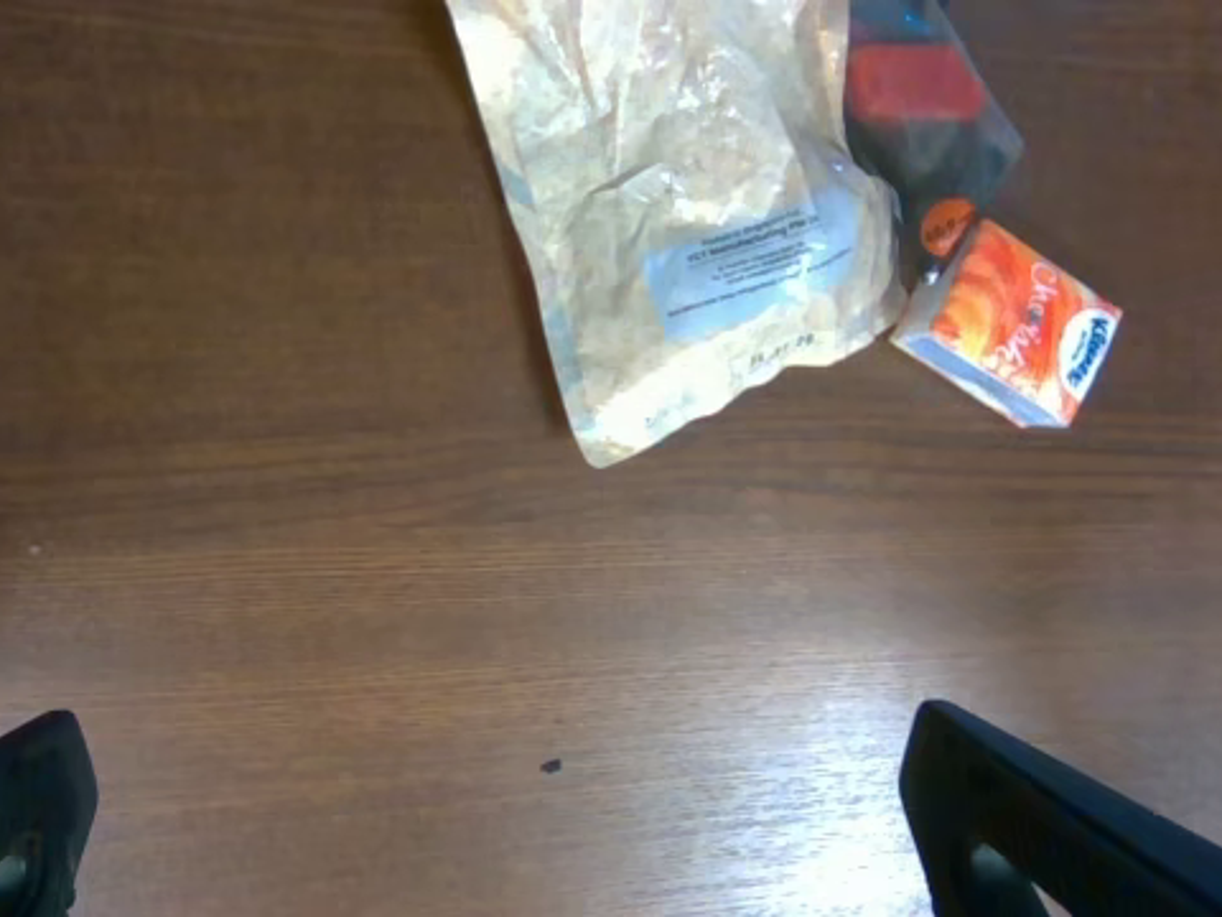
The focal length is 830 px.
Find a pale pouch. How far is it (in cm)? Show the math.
Position in the image: (701, 217)
Edge pixels: (521, 235), (843, 141)
Size in pixels = √((843 - 521)² + (235 - 141)²) = 335 px
True size ≈ 12.5 cm
Depth = focal length · true size / size in pixels = 830 · 12.5 / 335 = 31.0 cm
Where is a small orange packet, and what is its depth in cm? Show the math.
Position in the image: (1006, 327)
Edge pixels: (971, 391), (1053, 265)
Size in pixels = √((1053 - 971)² + (391 - 265)²) = 150 px
True size ≈ 5.5 cm
Depth = focal length · true size / size in pixels = 830 · 5.5 / 150 = 30.4 cm
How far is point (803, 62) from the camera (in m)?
0.295
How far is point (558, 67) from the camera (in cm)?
28.3
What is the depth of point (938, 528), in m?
0.345
